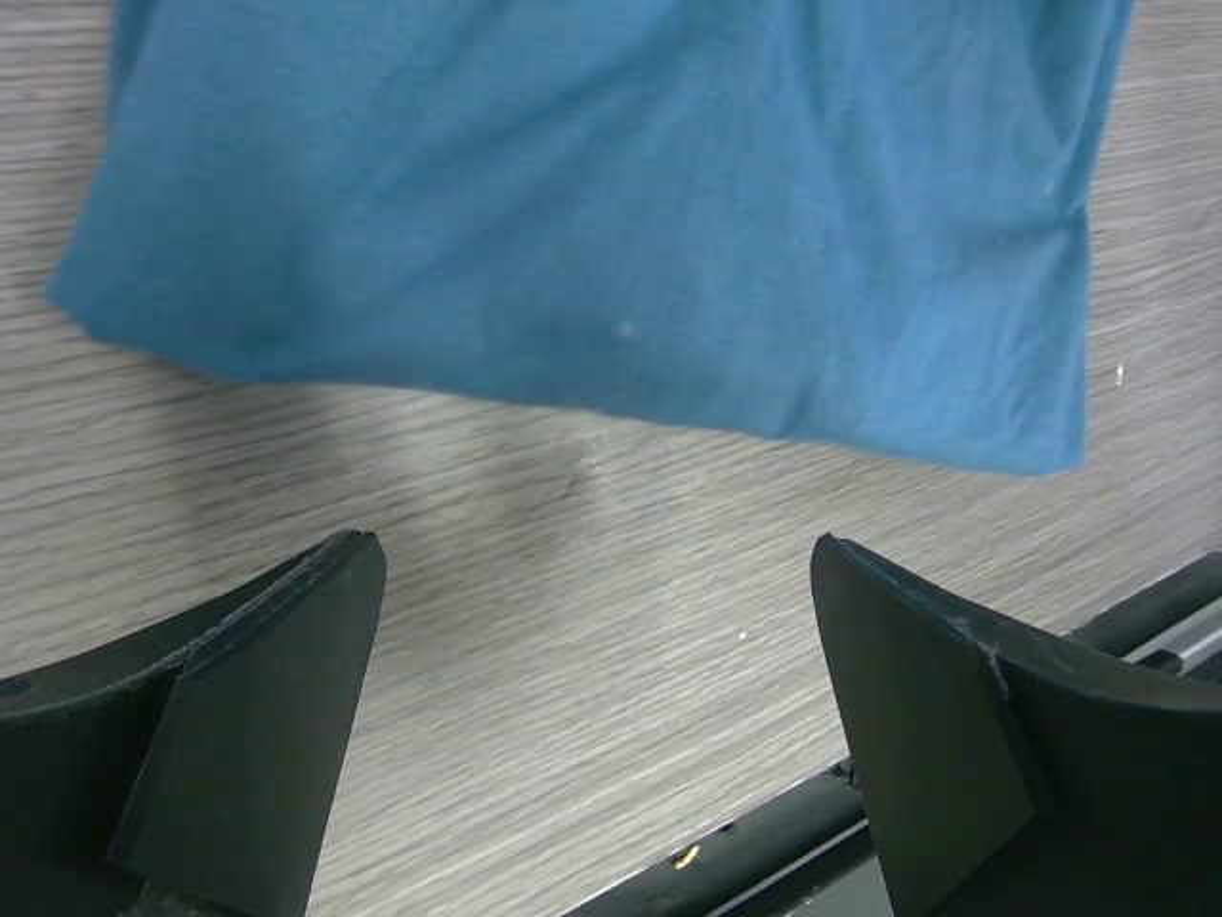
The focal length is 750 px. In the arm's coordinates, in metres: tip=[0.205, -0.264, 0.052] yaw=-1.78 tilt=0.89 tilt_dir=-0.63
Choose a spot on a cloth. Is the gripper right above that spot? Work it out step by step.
Cloth: at (634, 258)
Where the gripper would land: (524, 524)
Error right in the picture ≈ 0.011 m
Error up in the picture ≈ 0.060 m
Picture right, in the arm's axes = (cos(yaw), sin(yaw)) = (cos(-1.78), sin(-1.78)) = (-0.208, -0.978)
Picture up, in the arm's axes = (-sin(yaw), cos(yaw)) = (0.978, -0.208)
Move = error right * picture right + error up * picture up = 0.011 * (-0.208, -0.978) + 0.060 * (0.978, -0.208) = (0.056, -0.023) m
Goal = tip + move = (0.205, -0.264) + (0.056, -0.023) = (0.261, -0.287) m
Distance to move = sqrt(0.056^2 + (-0.023)^2) = 0.061 m
Lined up (within 0.02 m)? 0.061 >= 0.02, so no
